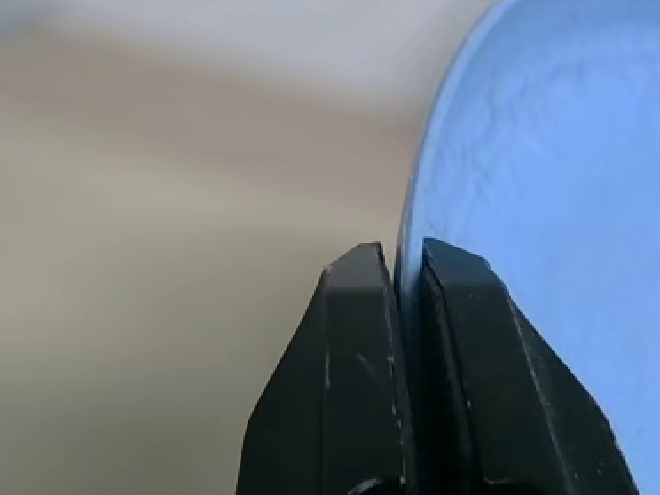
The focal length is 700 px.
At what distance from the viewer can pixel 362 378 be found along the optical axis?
0.07m

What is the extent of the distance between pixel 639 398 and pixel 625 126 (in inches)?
2.40

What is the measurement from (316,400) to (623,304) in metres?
0.09

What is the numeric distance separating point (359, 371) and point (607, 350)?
75 mm

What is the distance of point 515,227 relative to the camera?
13.0 cm

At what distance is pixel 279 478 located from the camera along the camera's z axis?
0.06 meters

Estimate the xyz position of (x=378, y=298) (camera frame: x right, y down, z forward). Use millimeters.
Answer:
(5, 6, 78)

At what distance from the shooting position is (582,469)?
63 mm

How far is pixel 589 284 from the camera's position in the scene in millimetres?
132

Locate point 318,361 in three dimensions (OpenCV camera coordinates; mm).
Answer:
(-1, 11, 71)

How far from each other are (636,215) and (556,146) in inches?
0.89

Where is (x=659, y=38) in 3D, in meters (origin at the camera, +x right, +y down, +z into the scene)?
(0.078, -0.050, 0.163)

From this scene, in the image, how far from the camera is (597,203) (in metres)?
0.14

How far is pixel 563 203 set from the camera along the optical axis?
0.14 meters

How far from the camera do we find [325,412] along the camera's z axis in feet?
0.22

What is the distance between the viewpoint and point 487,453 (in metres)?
0.06
